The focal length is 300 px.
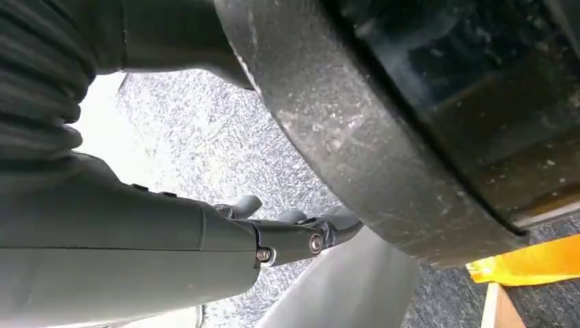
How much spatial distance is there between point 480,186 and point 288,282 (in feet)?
2.942

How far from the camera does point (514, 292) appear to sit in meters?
0.538

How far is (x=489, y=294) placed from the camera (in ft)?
1.679

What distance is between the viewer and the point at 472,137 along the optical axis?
4.3 centimetres

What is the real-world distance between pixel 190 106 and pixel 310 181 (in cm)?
54.8

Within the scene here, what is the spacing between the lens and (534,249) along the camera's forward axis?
50.6 cm

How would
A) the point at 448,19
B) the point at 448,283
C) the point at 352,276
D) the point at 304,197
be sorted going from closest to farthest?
1. the point at 448,19
2. the point at 352,276
3. the point at 448,283
4. the point at 304,197

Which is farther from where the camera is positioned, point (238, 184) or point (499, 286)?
point (238, 184)

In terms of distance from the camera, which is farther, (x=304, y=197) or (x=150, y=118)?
(x=150, y=118)

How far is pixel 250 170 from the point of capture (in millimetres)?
912

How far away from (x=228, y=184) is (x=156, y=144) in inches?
17.68

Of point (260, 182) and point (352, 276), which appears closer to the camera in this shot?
point (352, 276)

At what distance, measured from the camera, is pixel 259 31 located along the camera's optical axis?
47 mm

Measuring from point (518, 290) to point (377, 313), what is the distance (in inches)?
12.81

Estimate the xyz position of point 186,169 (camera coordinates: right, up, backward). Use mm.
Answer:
(-391, -11, -1110)

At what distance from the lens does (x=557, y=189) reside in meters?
0.048

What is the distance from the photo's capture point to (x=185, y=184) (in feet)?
3.710

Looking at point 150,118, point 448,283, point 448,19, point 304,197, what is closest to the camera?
point 448,19

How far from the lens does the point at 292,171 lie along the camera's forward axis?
81.5cm

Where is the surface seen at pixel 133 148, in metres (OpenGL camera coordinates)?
(-0.718, 0.080, -1.342)

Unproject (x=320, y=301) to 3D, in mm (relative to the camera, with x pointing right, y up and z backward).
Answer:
(39, -177, -386)

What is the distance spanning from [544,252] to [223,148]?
0.829 m

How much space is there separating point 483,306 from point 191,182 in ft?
3.090
